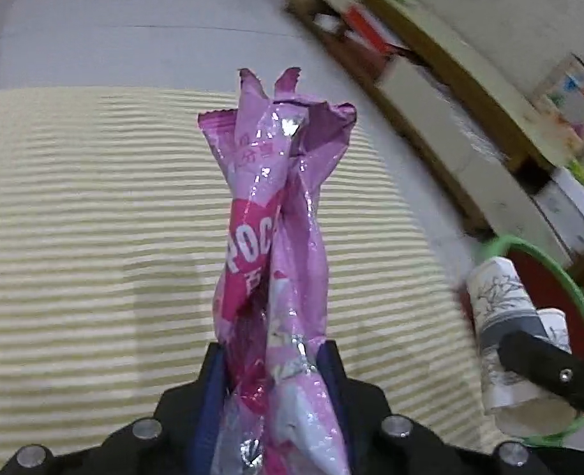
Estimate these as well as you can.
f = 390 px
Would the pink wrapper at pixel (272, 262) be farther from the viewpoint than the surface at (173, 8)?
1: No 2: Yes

1

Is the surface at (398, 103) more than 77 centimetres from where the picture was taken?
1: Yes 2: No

1

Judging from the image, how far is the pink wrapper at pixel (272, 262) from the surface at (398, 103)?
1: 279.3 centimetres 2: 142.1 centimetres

2

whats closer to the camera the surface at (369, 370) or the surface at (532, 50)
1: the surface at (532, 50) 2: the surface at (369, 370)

2

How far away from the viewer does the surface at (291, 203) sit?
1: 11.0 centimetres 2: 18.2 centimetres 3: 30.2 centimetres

1

